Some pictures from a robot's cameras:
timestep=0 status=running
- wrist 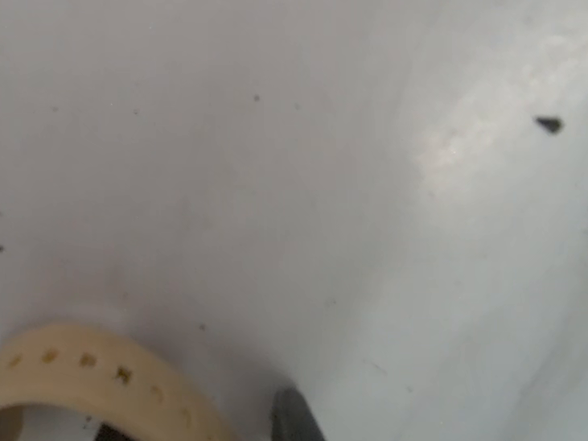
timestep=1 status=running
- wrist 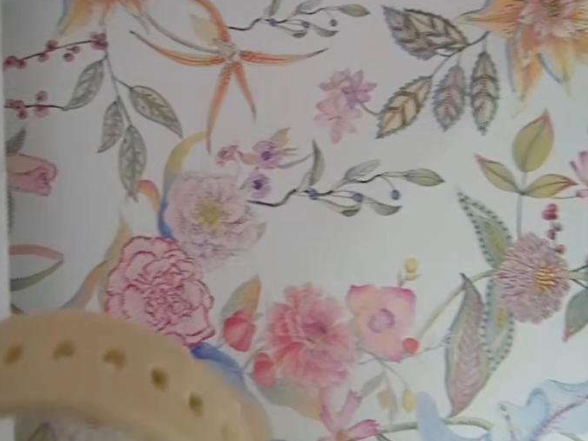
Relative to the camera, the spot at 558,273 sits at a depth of 29.8 inches.
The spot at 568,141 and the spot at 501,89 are 4.2 inches apart.
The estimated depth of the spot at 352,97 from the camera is 29.9 inches.
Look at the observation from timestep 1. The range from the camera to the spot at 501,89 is 30.4 inches.
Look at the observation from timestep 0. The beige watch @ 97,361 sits 3.4 inches from the camera.
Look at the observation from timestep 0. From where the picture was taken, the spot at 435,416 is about 4.1 inches away.
